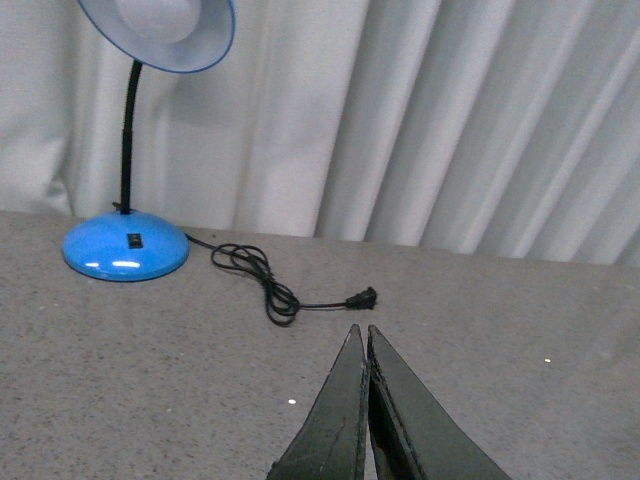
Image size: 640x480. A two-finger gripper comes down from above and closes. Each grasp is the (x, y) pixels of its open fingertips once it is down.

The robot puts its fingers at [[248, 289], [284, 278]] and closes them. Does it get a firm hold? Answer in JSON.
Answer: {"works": true}

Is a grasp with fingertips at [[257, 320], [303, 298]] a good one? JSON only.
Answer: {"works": true}

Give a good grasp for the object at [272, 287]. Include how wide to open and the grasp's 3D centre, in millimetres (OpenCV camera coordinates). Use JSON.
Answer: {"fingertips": [[252, 287], [280, 278]], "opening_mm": 45, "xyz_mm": [-67, 47, 494]}

